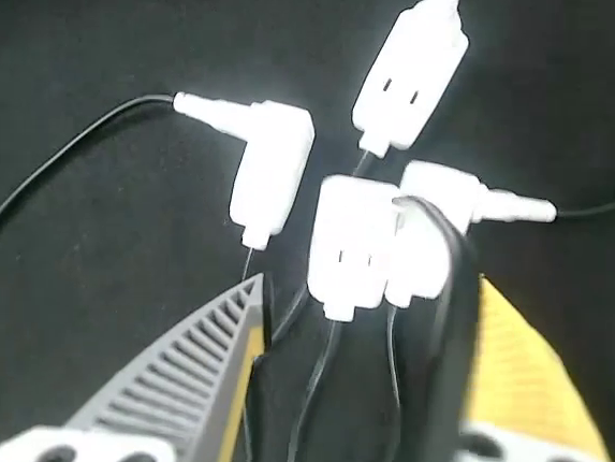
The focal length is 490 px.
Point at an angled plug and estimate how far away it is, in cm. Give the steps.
Location: (426, 44)
Opposite edges: (381, 48), (447, 84)
Apparent size = √((447 - 381)² + (84 - 48)²) = 75 px
True size ≈ 2.9 cm
Distance = focal length × true size / apparent size = 490 × 2.9 / 75 = 18.9 cm
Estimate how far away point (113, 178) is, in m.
0.212
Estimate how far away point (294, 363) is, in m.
0.206
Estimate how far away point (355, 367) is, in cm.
20.4
